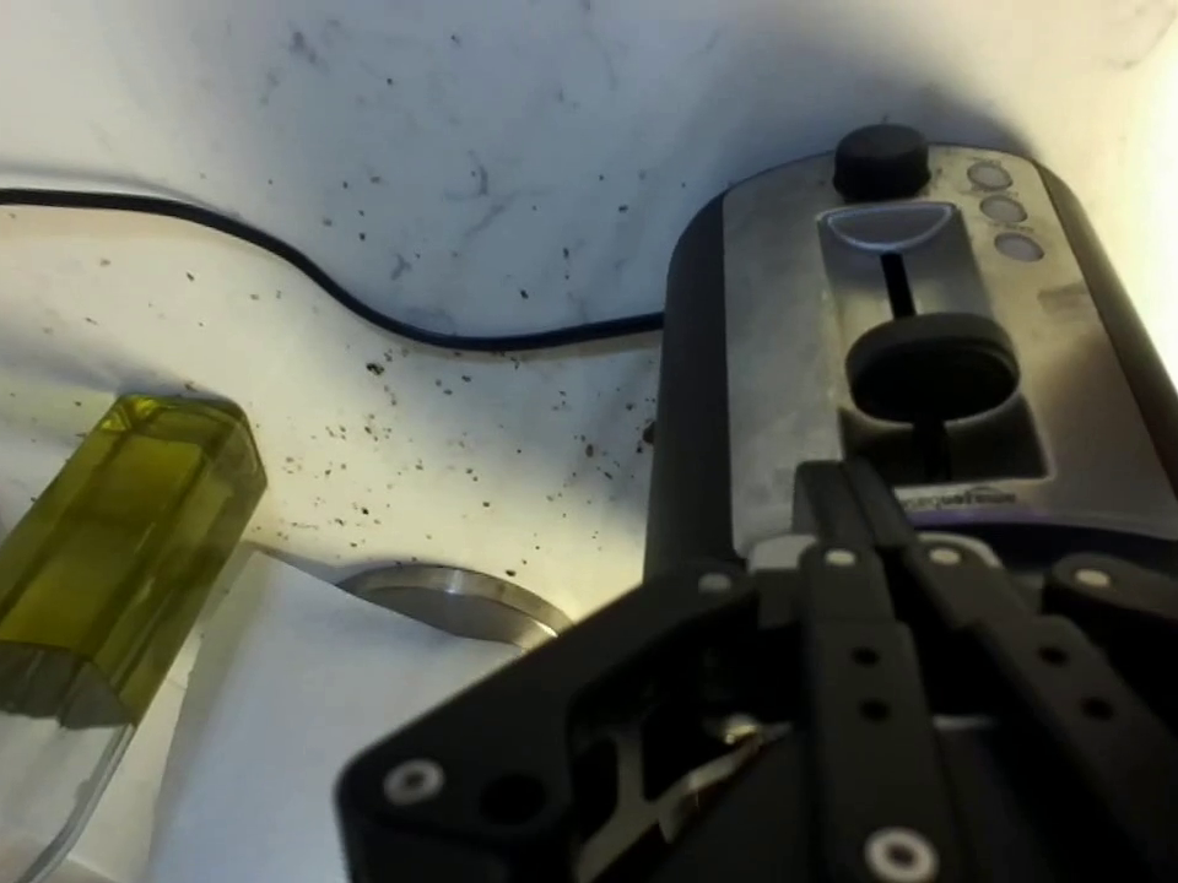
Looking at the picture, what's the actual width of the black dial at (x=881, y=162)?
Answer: 0.027 m.
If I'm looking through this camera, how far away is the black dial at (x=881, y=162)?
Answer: 0.266 m.
